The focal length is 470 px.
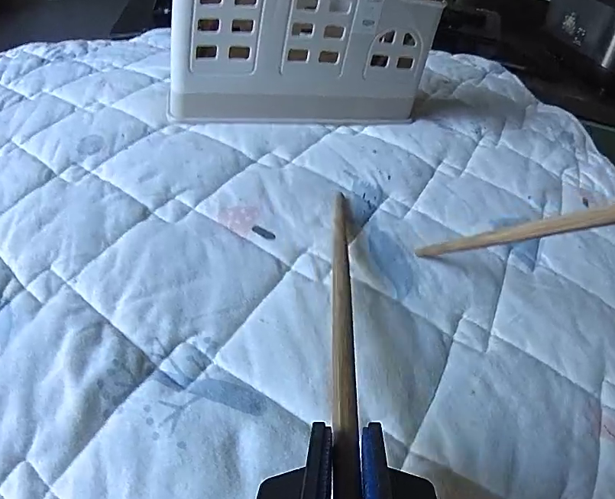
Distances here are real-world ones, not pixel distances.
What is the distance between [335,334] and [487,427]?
0.234 feet

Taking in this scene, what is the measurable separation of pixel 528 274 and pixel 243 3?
9.48 inches

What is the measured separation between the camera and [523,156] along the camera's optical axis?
36.4 centimetres

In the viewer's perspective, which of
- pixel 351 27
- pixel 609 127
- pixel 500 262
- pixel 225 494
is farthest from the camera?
pixel 609 127

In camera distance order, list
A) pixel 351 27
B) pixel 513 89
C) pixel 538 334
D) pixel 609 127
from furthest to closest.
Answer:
pixel 609 127
pixel 513 89
pixel 351 27
pixel 538 334

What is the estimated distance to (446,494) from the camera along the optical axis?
0.140 meters

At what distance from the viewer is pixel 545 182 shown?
0.335 m

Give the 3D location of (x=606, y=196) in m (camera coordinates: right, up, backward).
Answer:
(0.251, 0.054, -0.343)

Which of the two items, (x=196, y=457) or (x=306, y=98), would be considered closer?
(x=196, y=457)

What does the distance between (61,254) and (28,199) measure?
0.199ft

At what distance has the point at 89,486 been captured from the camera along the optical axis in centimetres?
12.7

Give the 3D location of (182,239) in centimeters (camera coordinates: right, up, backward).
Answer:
(-6.0, 0.6, -22.3)

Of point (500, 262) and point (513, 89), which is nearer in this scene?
point (500, 262)

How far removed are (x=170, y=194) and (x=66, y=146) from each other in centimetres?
10.3

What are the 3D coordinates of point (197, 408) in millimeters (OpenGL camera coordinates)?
(-39, -55, -156)

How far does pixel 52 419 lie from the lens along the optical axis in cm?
14.3

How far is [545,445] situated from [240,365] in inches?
4.93

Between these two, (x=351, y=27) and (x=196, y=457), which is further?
(x=351, y=27)

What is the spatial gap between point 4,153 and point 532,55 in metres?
0.952

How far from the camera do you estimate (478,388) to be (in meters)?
0.177

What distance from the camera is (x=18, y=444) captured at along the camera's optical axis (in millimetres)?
133

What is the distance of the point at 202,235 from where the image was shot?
228mm

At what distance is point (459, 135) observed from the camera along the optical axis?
371 mm
